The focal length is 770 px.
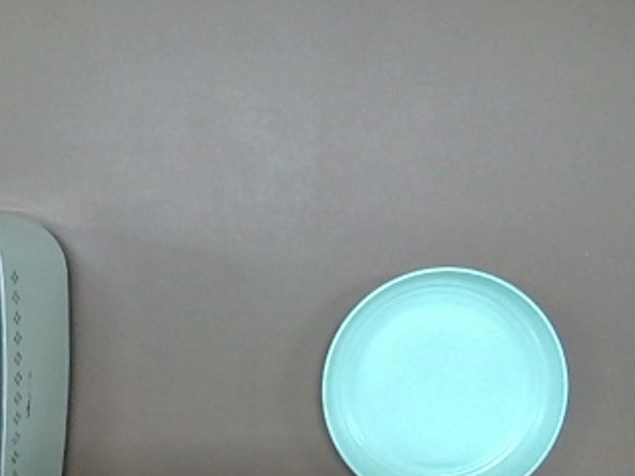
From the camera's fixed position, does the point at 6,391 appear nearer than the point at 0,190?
Yes

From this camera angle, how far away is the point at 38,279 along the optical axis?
540 millimetres

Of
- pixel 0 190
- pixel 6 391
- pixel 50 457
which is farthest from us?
pixel 0 190

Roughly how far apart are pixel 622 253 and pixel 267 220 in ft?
0.962

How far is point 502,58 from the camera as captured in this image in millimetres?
658

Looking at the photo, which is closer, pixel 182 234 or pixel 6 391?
pixel 6 391

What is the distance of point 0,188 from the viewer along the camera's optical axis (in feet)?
2.063

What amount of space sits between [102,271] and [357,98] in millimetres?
253

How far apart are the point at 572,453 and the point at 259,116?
15.10 inches

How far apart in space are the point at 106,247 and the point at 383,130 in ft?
0.810

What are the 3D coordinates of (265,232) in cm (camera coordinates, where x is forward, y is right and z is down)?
(64.2, -4.4, -0.4)

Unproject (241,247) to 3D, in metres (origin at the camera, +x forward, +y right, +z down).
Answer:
(0.640, -0.063, 0.009)

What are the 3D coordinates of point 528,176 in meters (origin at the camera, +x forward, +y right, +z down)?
(0.657, 0.171, -0.048)

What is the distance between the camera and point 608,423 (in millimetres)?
654

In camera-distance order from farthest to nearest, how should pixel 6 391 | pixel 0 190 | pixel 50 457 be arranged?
pixel 0 190 → pixel 50 457 → pixel 6 391

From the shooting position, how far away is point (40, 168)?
0.631 m

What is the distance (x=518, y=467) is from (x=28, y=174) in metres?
0.472

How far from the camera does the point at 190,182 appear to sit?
25.16 inches

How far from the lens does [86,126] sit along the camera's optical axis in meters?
0.635

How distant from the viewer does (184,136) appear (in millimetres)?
640

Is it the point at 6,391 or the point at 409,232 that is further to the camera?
the point at 409,232

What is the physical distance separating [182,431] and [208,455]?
30mm

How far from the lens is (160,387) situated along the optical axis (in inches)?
24.85
